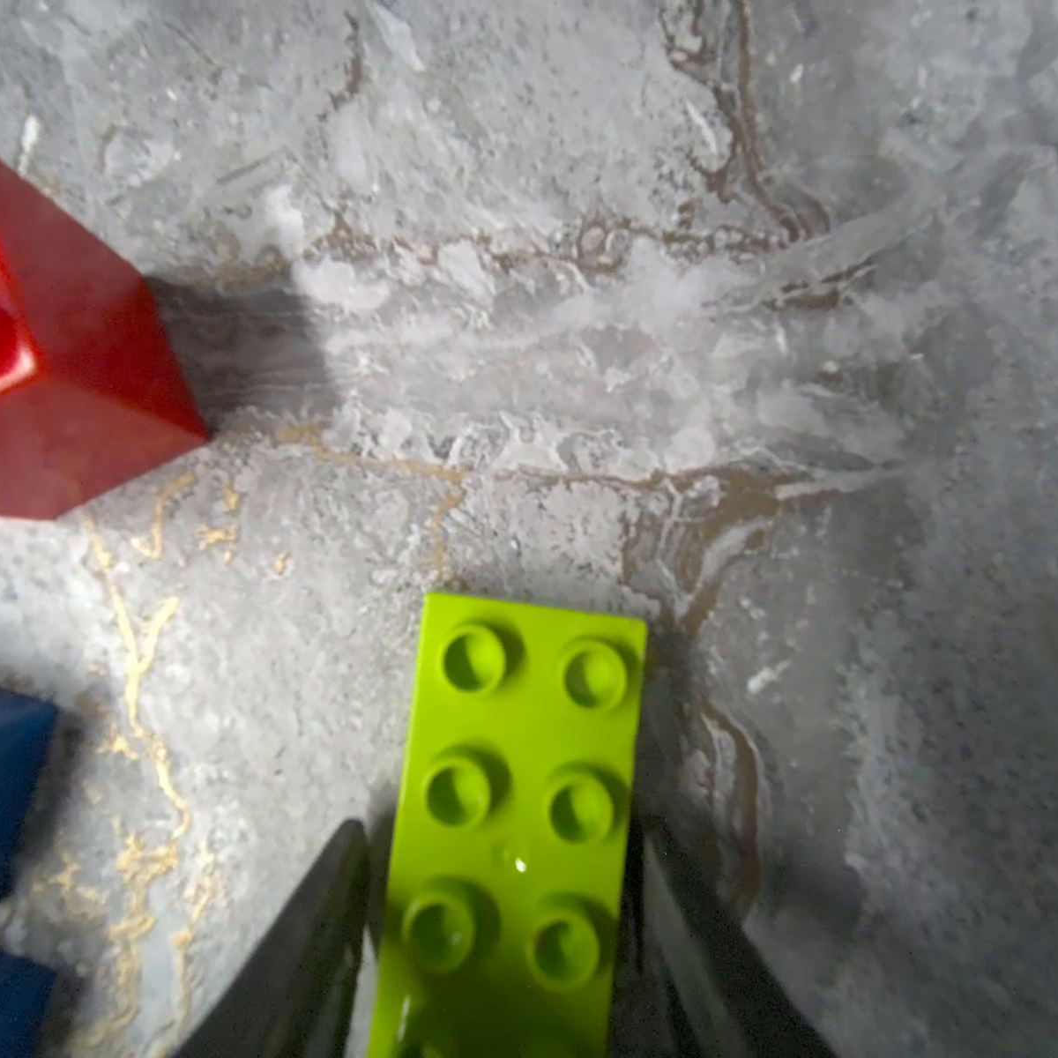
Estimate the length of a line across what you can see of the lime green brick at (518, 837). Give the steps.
Actual size ≈ 3.1 cm
Edges: (395, 825), (624, 848)
Size in pixels = √((624 − 395)² + (848 − 825)²) = 230 px
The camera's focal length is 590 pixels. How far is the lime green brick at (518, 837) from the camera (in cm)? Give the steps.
Depth = focal length × actual size ÷ size in pixels = 590 × 3.1 ÷ 230 = 8.0 cm
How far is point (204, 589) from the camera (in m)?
0.102
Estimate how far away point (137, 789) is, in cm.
10.0
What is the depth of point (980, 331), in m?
0.107
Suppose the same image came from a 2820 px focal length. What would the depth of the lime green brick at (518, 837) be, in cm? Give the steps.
Depth = focal length × actual size ÷ size in pixels = 2820 × 3.1 ÷ 230 = 38.0 cm
